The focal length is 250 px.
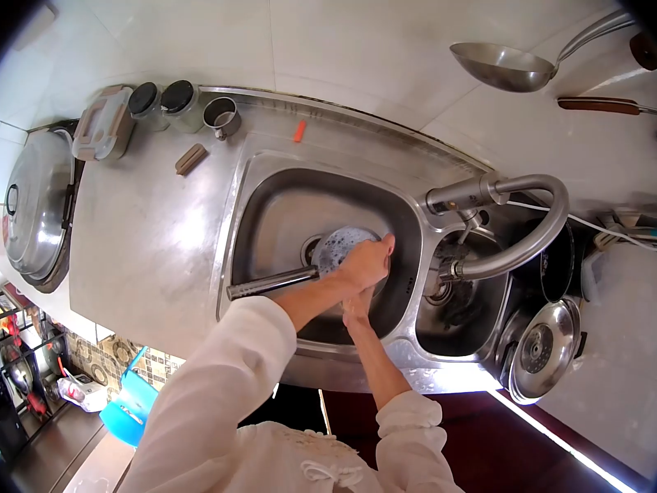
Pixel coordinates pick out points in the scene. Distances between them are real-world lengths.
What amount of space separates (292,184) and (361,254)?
316 millimetres

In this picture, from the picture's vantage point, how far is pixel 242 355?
22.7 cm

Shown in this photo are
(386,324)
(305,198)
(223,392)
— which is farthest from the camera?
(305,198)

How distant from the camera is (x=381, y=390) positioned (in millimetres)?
358

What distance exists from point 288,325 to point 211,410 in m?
0.13

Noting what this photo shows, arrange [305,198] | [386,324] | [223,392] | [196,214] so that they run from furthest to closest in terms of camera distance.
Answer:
[305,198] > [386,324] > [196,214] > [223,392]

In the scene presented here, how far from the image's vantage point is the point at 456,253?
65.9 cm

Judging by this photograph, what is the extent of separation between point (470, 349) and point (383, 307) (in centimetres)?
29.5

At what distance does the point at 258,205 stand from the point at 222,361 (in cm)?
44.7

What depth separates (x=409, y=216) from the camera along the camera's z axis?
1.836 feet

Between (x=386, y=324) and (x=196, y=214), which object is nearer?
(x=196, y=214)

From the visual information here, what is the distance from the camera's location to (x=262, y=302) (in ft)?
0.95

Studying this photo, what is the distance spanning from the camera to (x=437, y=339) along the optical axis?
66.8 centimetres

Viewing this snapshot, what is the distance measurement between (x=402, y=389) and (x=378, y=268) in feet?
0.69

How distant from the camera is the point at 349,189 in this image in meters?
0.67

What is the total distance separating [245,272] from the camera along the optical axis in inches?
23.64

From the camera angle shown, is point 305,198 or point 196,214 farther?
point 305,198

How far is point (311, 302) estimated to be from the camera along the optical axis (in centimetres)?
32.7

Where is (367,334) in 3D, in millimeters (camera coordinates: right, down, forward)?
(66, 151, 413)

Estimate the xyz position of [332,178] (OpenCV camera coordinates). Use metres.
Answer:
(0.011, -0.179, 0.657)

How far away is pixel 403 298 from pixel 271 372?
39.7cm

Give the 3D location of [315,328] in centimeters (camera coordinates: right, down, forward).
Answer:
(-5.2, 33.7, 100.6)
